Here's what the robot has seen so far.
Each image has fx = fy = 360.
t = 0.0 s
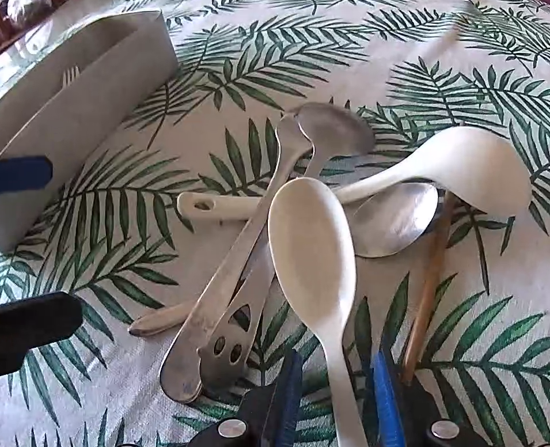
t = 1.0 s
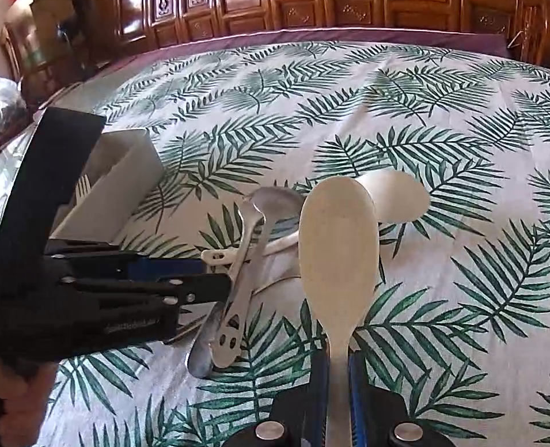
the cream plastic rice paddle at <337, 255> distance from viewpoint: 13.8 centimeters
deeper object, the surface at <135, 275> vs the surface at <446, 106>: the surface at <446, 106>
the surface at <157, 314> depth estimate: 15.0 centimeters
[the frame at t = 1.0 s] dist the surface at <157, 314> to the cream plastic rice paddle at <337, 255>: 8.4 centimeters
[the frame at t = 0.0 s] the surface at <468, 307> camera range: 12.4 centimeters
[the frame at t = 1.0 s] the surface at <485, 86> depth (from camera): 40.4 centimeters
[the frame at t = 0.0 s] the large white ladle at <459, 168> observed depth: 13.4 centimeters
